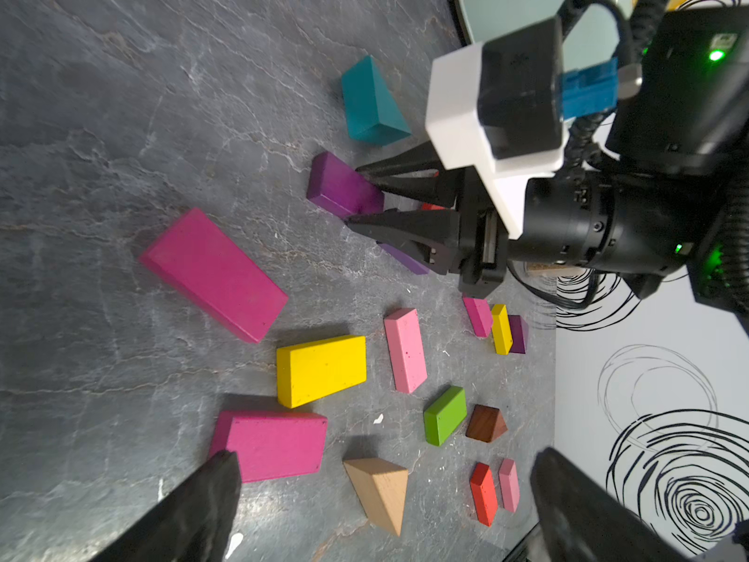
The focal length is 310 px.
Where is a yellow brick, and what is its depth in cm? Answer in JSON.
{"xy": [319, 367], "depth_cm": 18.6}
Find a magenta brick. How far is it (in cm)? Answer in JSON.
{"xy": [191, 256], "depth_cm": 13.5}
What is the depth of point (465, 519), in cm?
35.5
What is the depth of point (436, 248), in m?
0.19
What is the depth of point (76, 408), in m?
0.12
